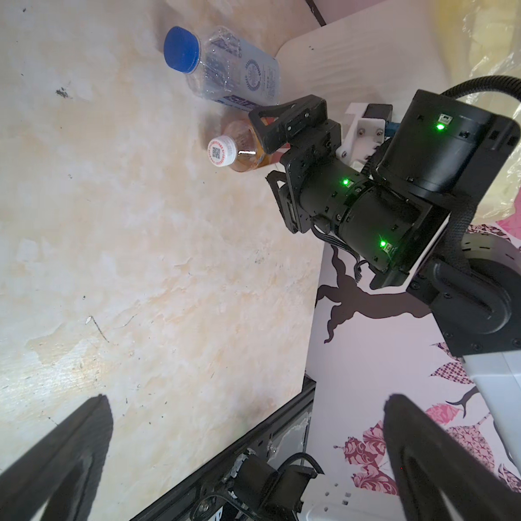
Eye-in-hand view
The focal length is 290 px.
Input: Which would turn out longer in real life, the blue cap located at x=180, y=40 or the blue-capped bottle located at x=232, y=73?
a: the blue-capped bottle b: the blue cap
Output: a
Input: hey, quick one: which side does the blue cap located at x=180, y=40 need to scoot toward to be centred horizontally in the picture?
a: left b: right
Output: b
